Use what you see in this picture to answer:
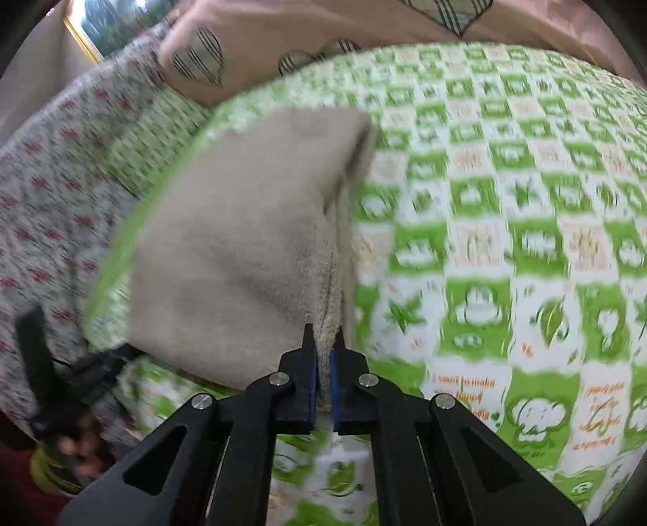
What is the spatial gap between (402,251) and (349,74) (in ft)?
1.157

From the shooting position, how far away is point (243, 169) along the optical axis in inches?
7.32

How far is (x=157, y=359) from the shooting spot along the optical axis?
0.630 feet

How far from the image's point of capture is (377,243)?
0.173m

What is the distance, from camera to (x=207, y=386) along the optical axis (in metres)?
0.156

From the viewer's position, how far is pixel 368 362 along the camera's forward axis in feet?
0.420

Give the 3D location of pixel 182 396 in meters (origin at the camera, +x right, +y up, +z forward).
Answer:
(-0.115, -0.106, 0.163)

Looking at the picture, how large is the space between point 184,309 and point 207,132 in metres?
0.520

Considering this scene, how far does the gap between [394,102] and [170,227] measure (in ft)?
0.946

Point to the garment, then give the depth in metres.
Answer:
[242,251], 0.148 metres

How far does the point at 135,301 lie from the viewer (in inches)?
7.08

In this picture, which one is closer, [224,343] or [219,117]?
[224,343]

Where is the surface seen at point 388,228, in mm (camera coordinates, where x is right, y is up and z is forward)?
(49, 29, 175)

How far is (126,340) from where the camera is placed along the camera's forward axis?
0.596 ft

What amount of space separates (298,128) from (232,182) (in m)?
0.081

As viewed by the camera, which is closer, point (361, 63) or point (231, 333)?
point (231, 333)

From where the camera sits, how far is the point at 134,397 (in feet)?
0.584

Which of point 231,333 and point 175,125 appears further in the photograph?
point 175,125
